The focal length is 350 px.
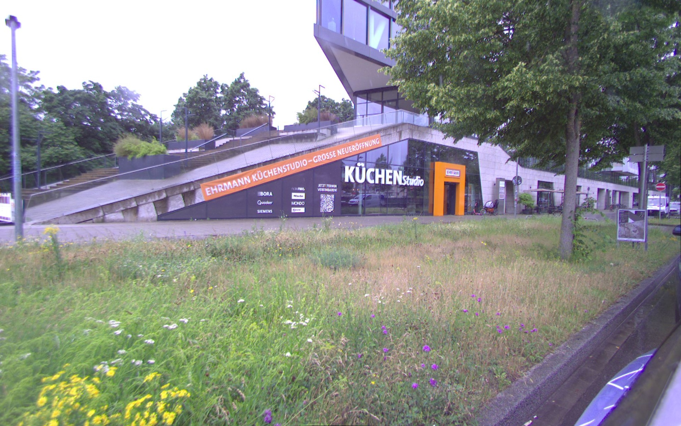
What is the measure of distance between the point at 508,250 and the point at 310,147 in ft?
45.0

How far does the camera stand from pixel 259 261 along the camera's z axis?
632 cm

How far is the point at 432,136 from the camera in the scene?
2658 centimetres

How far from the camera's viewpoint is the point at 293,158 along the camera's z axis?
19.2 meters

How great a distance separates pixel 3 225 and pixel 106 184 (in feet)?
11.3

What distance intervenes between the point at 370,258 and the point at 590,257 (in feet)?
15.6

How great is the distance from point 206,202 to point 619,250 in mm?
15252

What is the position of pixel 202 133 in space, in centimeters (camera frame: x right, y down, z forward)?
(-948, -514, 2500)

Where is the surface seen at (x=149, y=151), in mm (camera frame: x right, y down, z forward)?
(-9346, -2779, 17693)

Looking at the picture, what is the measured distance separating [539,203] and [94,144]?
1924 inches

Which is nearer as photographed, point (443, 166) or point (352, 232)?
point (352, 232)

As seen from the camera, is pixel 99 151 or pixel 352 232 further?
pixel 99 151

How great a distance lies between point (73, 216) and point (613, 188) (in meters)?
76.7

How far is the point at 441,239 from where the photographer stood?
1003cm

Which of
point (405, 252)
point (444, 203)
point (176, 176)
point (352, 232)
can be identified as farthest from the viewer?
point (444, 203)

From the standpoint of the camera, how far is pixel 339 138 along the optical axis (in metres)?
21.4

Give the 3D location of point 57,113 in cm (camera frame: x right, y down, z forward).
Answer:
(-2635, -869, 3330)

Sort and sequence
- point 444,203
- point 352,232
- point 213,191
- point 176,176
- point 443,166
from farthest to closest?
point 444,203 > point 443,166 > point 176,176 > point 213,191 > point 352,232

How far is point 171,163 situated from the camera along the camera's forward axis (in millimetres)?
15885

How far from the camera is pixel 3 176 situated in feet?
105

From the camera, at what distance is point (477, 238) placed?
10.9 metres

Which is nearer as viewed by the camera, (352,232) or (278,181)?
(352,232)

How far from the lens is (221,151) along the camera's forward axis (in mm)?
21274
